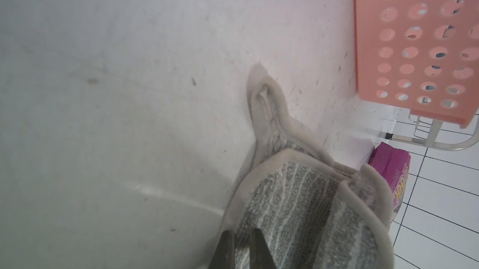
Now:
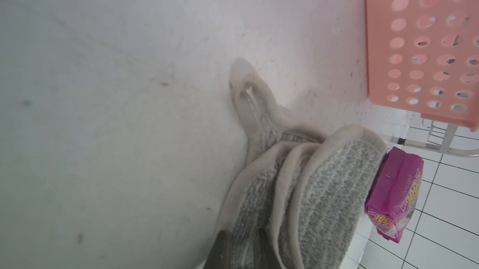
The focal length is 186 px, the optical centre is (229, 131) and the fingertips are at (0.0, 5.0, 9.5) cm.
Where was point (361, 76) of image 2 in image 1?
[349, 71]
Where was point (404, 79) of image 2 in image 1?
[394, 73]
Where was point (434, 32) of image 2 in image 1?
[425, 24]
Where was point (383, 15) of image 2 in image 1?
[372, 5]
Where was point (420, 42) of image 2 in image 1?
[410, 35]
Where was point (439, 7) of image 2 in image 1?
out of view
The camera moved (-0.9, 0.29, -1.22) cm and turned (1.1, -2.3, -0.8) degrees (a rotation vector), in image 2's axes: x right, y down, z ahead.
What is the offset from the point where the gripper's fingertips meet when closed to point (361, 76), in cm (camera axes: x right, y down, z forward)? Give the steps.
Same point in image 1: (349, 71)
Lens distortion: small
Corrected for the turn = (349, 71) rotated by (-1.1, 2.3, 0.8) degrees = (360, 75)
Shift in x = 360 - 361 = -1 px, too small to triangulate
Depth ≈ 17.6 cm
Right of the camera ≈ 12.5 cm
Down from the camera ≈ -4.9 cm
From the fingertips = (right, down, depth) - fingertips = (12.5, -4.9, 17.6) - (0.0, 5.0, 9.5) = (12.5, -9.9, 8.1) cm
Would closing now pinch that exact spot? no
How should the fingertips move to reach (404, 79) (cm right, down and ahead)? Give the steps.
Same point in image 1: (394, 73)
Lens distortion: small
Corrected for the turn = (394, 73) rotated by (-1.1, 2.3, 0.8) degrees = (408, 77)
Shift in x = 408 - 404 = 4 px, too small to triangulate
Depth ≈ 15.4 cm
Right of the camera ≈ 14.5 cm
Down from the camera ≈ -4.1 cm
From the fingertips = (right, down, depth) - fingertips = (14.5, -4.1, 15.4) - (0.0, 5.0, 9.5) = (14.5, -9.1, 5.9) cm
Would closing now pinch that exact spot? no
